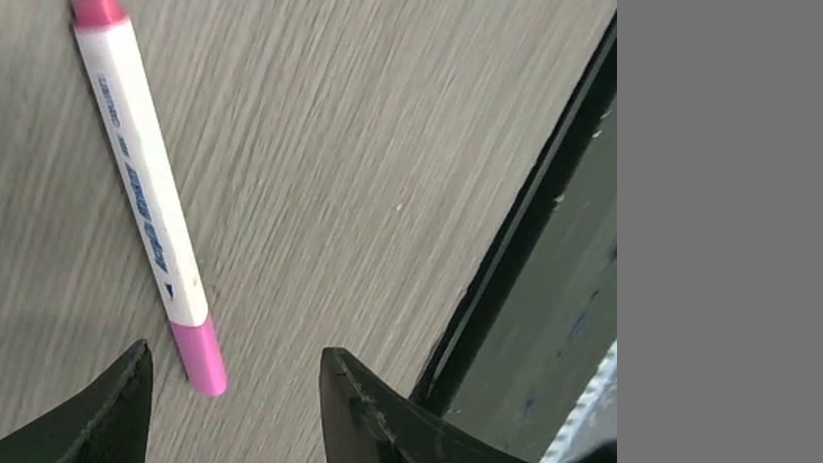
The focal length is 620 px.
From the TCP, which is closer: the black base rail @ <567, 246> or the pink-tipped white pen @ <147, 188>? the pink-tipped white pen
